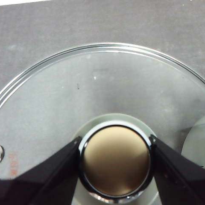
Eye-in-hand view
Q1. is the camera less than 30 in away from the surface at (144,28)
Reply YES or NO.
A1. YES.

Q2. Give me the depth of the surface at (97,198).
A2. Roughly 10.4 cm from the viewpoint.

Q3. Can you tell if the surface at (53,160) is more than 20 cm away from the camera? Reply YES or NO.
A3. NO.

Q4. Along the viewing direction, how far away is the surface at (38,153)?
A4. The surface at (38,153) sits about 39.5 cm away.

